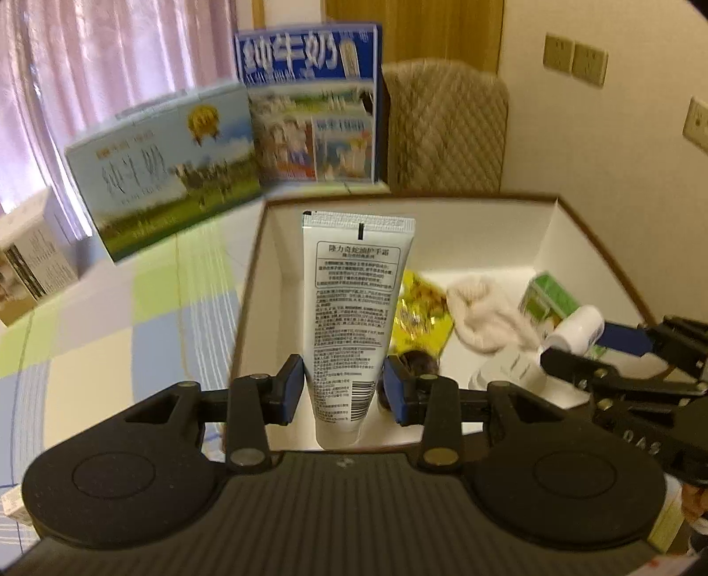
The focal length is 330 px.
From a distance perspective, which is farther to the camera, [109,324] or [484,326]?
[109,324]

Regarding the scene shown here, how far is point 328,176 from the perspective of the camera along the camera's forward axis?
1.831 feet

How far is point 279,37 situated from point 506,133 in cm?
67.7

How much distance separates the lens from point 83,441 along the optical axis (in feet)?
0.165

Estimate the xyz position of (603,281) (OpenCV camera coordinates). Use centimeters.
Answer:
(26.7, -0.2, 26.7)

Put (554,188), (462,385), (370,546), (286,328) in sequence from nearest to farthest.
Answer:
(370,546) < (462,385) < (286,328) < (554,188)

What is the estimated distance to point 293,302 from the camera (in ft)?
1.232

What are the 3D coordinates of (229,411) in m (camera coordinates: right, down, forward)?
(-0.031, 0.034, 0.079)

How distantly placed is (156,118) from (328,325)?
409mm

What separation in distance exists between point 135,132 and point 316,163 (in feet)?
1.001

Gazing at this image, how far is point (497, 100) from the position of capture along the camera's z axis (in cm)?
69.4

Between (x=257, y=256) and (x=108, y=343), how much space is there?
0.250 m

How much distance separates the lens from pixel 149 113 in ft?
1.124

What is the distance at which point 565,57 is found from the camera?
1.660ft

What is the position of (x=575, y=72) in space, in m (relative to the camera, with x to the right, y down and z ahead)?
(0.529, -0.485, 0.506)

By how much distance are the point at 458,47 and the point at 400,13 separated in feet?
0.626

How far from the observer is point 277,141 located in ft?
1.689

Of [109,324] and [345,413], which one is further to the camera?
[109,324]

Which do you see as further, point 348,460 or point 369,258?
point 369,258

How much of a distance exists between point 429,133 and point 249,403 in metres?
0.705

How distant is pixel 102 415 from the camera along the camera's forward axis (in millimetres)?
265

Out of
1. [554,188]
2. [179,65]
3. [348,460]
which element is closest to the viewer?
[348,460]

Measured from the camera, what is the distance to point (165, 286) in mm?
400
